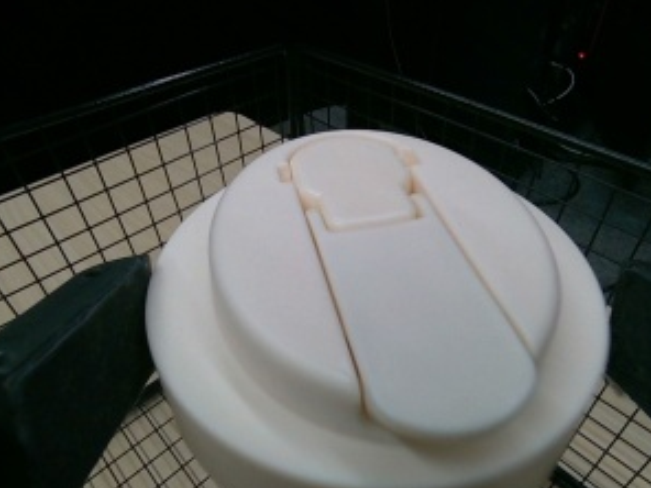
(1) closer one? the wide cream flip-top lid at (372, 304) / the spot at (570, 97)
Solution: The wide cream flip-top lid at (372, 304)
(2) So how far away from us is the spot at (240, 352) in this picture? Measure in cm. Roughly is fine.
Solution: 6cm
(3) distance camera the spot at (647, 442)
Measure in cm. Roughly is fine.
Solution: 24cm
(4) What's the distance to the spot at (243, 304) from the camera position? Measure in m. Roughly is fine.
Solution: 0.06m
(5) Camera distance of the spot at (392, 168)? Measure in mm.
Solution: 98mm
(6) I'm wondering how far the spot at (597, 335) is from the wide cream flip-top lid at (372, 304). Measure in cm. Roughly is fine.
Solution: 4cm
